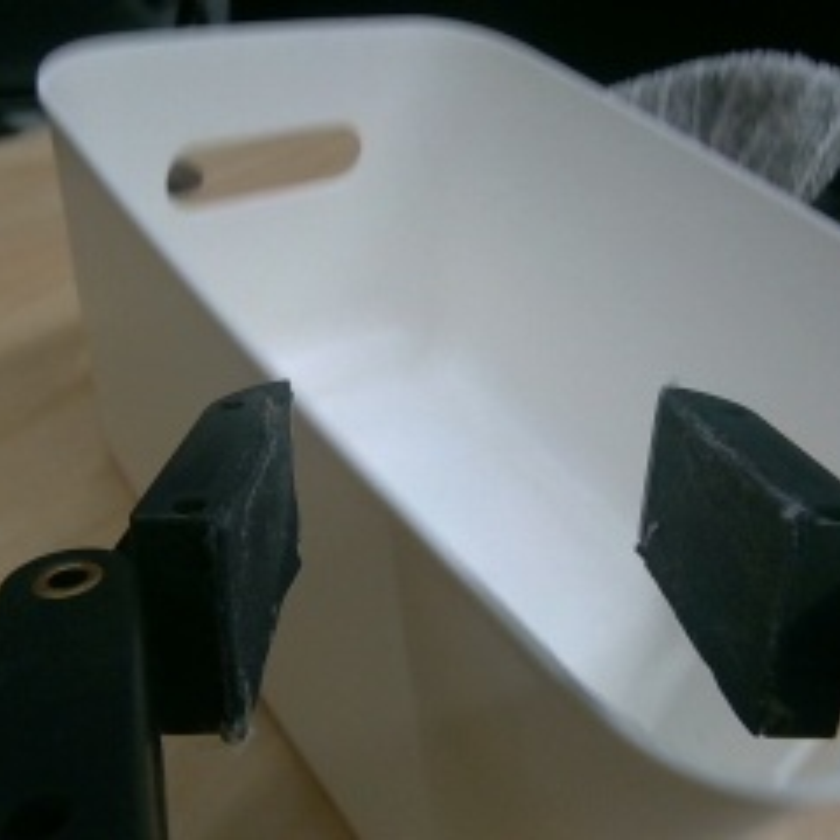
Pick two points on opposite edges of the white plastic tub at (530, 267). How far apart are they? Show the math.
True span ≈ 24.0 cm
Edge pixels: (306, 749), (662, 131)
Apparent span = √((662 - 306)² + (749 - 131)²) = 713 px
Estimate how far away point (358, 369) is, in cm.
35.5
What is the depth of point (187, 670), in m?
0.072
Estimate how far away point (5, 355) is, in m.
0.335
